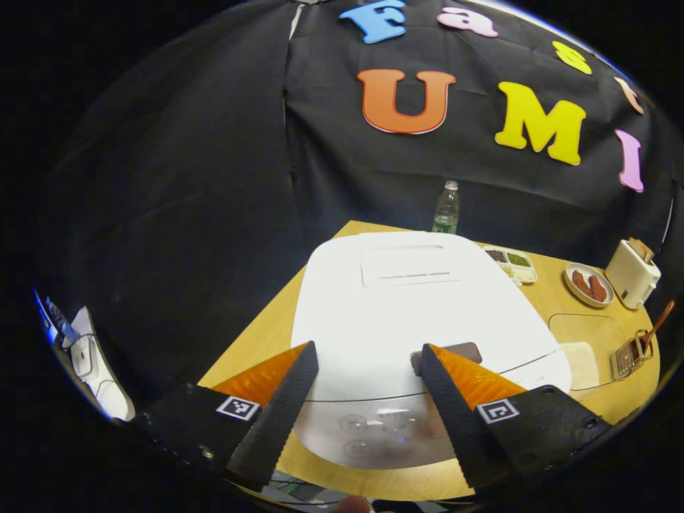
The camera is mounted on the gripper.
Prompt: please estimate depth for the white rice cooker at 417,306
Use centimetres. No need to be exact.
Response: 21 cm

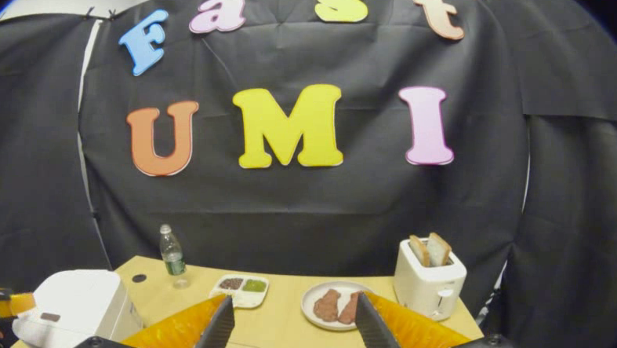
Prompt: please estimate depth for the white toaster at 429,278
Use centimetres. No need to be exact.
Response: 44 cm

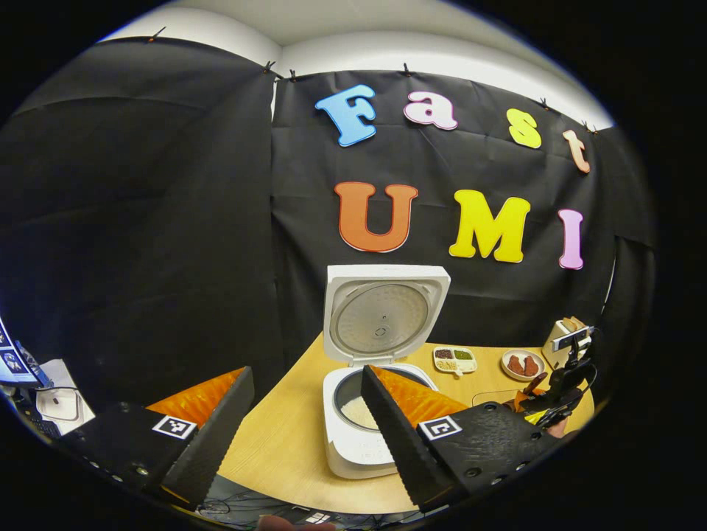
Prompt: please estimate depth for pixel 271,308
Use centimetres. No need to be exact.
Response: 89 cm

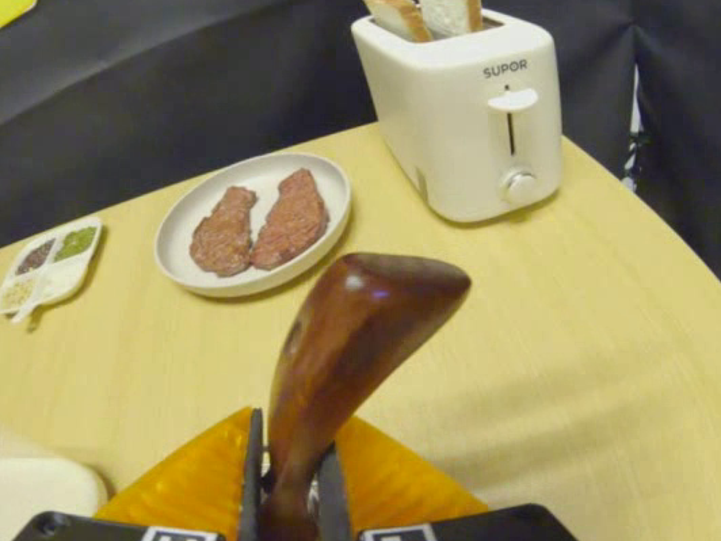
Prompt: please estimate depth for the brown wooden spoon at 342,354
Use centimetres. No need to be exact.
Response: 8 cm

